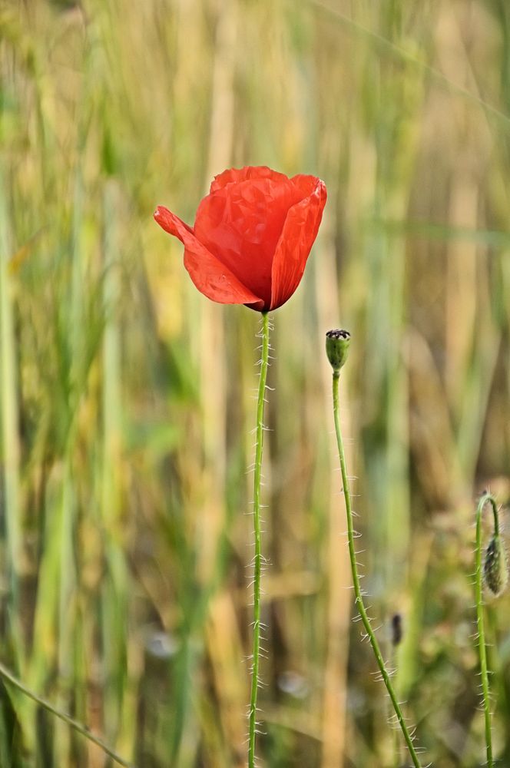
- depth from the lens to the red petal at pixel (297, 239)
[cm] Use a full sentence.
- In camera coordinates, the red petal at pixel (297, 239) has a depth of 44.0cm.
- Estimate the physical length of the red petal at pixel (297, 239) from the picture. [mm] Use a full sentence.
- The actual length of the red petal at pixel (297, 239) is close to 42mm.
